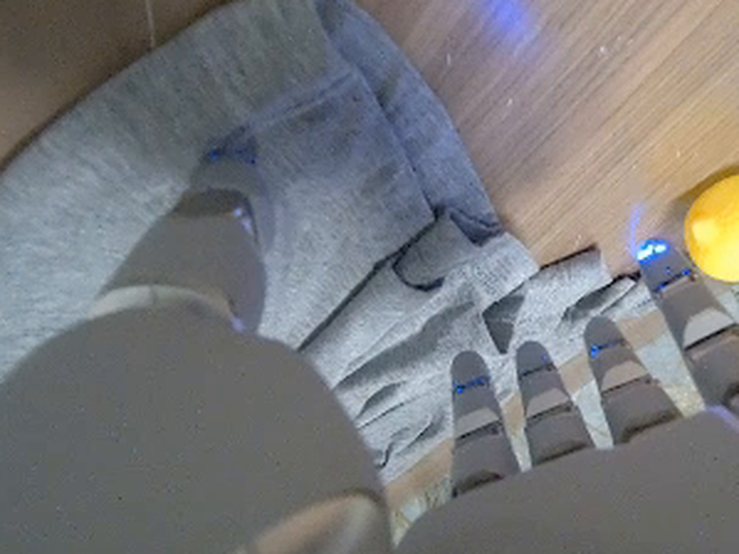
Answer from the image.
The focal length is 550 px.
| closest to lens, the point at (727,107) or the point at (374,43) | the point at (374,43) |
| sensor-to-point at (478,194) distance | 196 mm |
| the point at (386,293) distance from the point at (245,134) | 84 mm |
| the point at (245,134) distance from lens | 141 mm |
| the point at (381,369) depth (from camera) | 276 mm |
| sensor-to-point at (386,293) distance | 209 mm |
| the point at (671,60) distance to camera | 188 mm |
